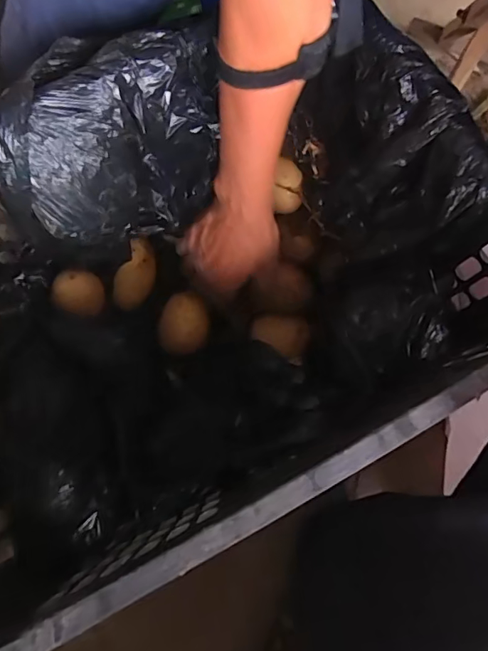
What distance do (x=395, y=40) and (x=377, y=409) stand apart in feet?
1.050

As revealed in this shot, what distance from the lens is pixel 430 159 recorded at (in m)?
0.375

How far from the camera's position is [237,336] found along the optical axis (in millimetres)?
561

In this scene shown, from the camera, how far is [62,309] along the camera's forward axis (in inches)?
20.28

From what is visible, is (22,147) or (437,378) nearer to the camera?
(22,147)

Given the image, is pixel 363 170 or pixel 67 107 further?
pixel 363 170

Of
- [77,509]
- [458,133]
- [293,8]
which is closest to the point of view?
[293,8]

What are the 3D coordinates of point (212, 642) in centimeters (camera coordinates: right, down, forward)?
(-3.3, 32.7, 59.3)

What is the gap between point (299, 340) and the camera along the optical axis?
0.557m

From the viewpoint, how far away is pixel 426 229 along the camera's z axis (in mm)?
391

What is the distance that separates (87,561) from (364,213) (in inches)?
15.02

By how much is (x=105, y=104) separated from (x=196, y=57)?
0.090 m

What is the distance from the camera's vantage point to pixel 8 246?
1.679ft

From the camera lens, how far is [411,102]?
380 mm

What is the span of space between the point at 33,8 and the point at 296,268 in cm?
39.8

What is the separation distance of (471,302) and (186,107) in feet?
1.091

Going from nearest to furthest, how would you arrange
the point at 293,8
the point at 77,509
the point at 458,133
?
the point at 293,8 → the point at 458,133 → the point at 77,509

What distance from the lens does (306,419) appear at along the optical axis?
1.375ft

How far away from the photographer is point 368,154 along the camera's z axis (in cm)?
42.8

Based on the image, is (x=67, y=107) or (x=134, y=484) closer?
(x=67, y=107)

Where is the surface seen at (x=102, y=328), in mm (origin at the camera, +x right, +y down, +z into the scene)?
(-150, -6, 515)

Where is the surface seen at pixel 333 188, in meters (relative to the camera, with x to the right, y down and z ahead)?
(0.097, -0.151, 0.485)

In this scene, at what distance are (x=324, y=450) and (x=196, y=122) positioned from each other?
0.311m
